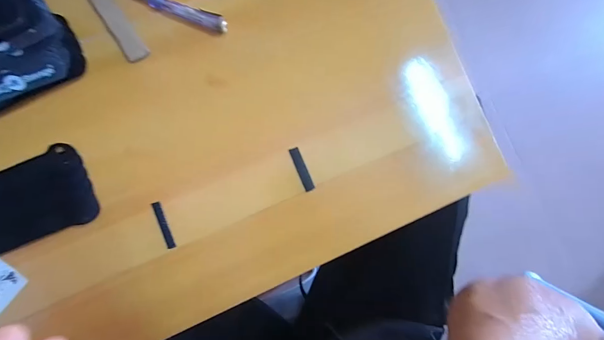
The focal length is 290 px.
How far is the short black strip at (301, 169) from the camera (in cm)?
29.7
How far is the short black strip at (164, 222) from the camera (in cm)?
28.2
